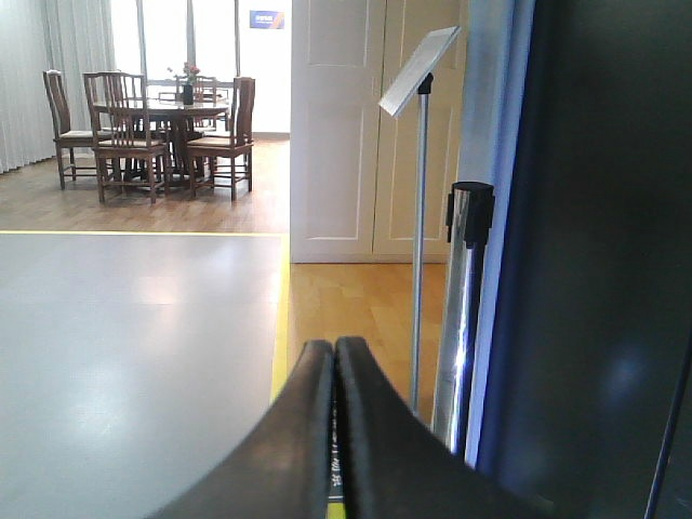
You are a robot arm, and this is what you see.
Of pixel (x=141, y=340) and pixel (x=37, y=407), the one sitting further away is pixel (x=141, y=340).
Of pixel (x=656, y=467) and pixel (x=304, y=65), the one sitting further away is pixel (x=304, y=65).
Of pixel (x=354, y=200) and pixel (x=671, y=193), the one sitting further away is pixel (x=354, y=200).
